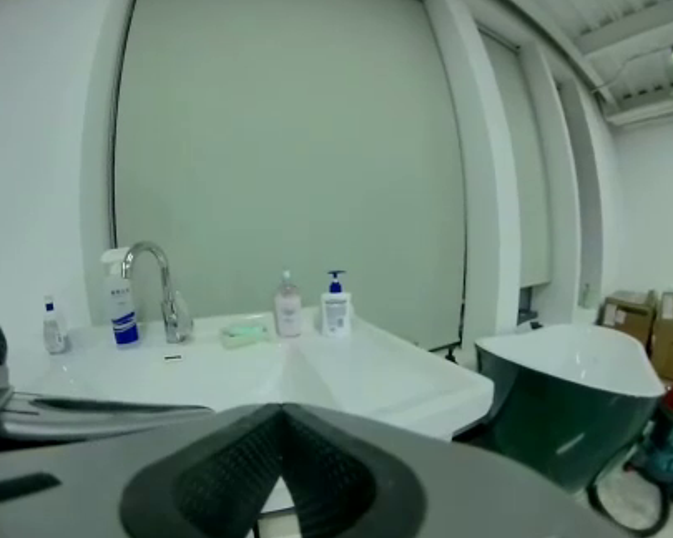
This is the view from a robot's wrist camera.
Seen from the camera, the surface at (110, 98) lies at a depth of 55 centimeters.
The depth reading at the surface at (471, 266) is 128 centimeters.
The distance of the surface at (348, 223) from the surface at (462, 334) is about 92 centimeters.
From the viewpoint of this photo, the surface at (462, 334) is 134 centimeters away.
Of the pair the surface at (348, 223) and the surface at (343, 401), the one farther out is the surface at (348, 223).
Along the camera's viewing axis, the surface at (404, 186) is 109 centimeters out.
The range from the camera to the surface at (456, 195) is 124 centimeters.
